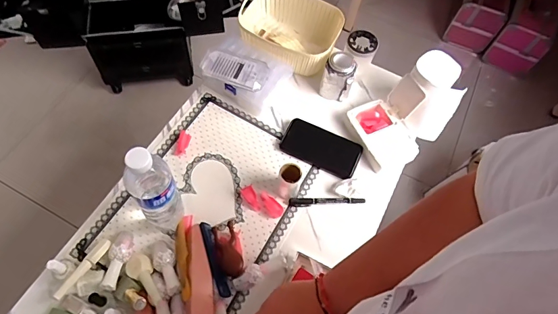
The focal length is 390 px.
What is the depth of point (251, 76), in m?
0.776
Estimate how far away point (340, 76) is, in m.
0.778
